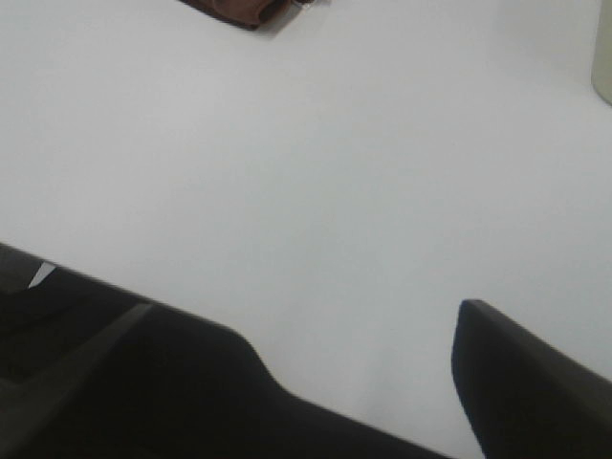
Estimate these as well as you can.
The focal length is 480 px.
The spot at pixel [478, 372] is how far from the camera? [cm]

roughly 10.6cm

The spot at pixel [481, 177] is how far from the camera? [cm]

roughly 36.5cm

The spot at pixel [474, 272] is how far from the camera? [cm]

roughly 33.5cm

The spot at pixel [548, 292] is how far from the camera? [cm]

roughly 32.7cm

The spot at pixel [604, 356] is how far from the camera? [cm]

roughly 30.7cm

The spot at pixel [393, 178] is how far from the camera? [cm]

roughly 36.9cm

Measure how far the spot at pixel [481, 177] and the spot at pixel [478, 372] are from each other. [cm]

roughly 28.3cm

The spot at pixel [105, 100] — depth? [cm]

roughly 41.5cm

